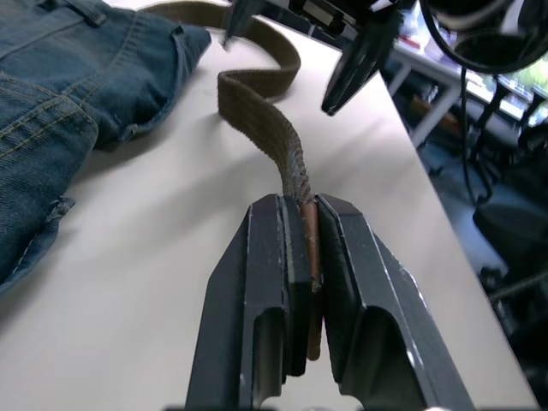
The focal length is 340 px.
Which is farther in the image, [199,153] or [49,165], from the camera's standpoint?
[199,153]

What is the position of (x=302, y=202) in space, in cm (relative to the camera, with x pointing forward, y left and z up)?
(8.6, -0.8, 0.0)

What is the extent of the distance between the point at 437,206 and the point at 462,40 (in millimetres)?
129

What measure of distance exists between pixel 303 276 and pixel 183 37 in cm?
28.8

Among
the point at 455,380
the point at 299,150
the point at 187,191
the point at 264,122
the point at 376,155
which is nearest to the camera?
the point at 455,380

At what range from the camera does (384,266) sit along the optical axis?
0.064m

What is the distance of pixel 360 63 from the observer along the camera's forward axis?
168 millimetres

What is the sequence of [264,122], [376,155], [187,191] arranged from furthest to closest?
[376,155] → [187,191] → [264,122]

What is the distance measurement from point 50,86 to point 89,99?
0.74 inches

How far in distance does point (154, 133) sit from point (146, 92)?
3.2cm

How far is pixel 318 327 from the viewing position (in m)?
0.070

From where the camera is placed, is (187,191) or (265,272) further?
(187,191)

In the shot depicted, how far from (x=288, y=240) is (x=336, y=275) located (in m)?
0.012

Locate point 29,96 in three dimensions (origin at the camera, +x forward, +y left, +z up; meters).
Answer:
(0.167, 0.119, 0.053)

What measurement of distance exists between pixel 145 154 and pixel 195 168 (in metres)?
0.031

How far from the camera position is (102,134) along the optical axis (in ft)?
0.635

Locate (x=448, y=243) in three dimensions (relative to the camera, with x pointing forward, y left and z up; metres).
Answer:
(0.254, -0.133, -0.030)

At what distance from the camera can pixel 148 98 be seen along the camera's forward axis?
23.4 centimetres

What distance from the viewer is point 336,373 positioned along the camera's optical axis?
67mm

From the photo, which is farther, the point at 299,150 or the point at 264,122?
the point at 264,122

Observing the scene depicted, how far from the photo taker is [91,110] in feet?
0.594

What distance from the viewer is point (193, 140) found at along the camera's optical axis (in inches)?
9.32

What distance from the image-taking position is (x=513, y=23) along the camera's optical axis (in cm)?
23.0
